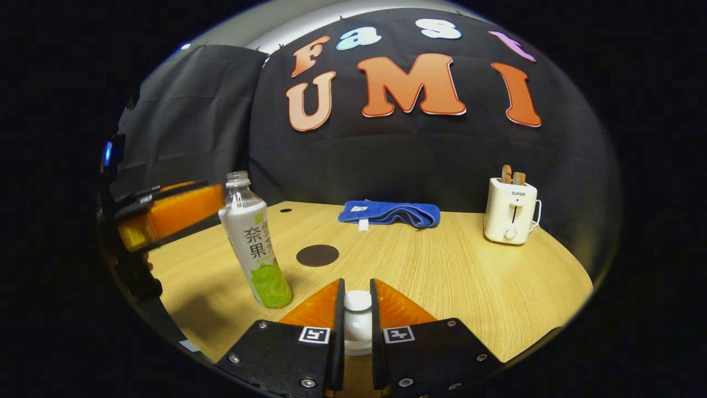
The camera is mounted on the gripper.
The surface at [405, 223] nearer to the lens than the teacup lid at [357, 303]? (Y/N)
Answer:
N.
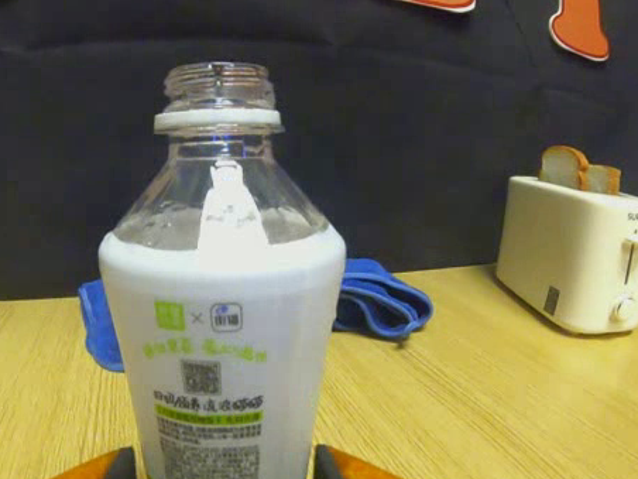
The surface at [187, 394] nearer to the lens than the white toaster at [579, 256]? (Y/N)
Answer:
Y.
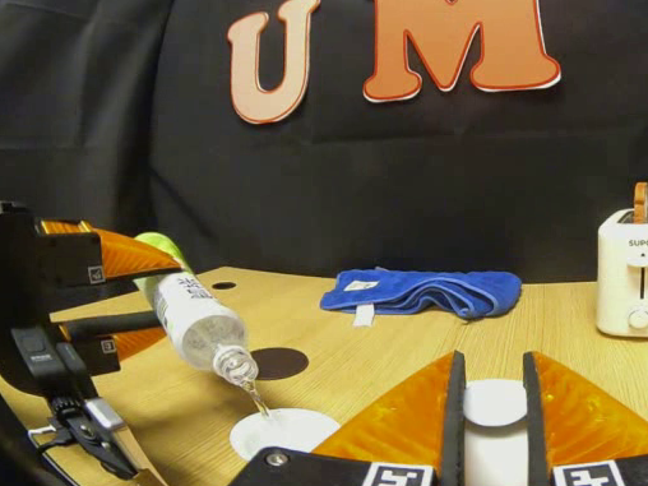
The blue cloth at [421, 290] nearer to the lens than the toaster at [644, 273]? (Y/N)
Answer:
N.
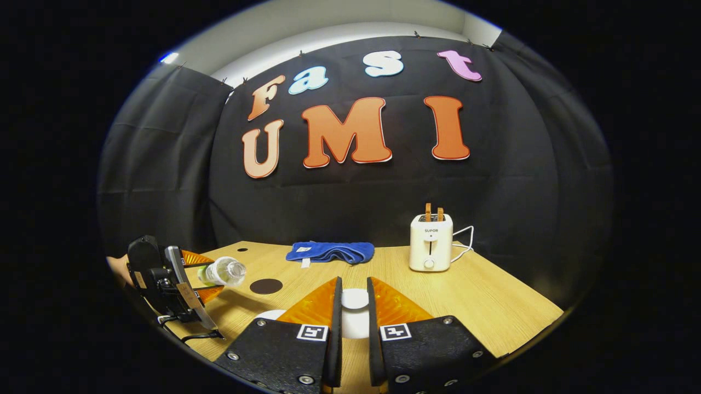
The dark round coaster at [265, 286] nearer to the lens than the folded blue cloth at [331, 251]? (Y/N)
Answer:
Y.
